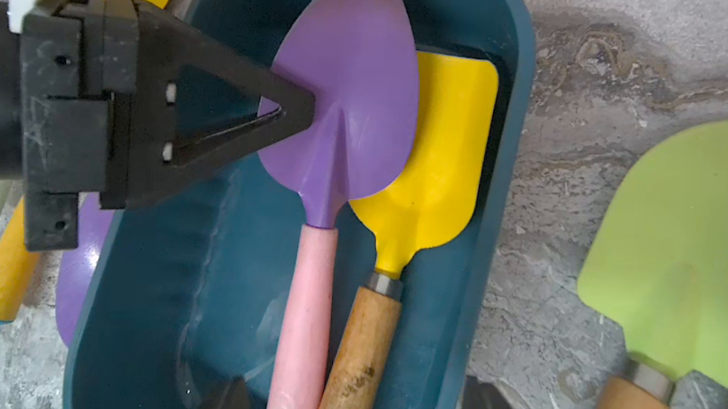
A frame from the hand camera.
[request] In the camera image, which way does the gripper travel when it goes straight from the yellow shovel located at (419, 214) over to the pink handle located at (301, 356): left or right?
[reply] left
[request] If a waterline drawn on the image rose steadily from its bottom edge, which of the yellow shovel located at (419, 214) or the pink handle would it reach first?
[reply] the pink handle
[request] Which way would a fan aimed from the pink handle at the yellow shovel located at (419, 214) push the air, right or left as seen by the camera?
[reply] right
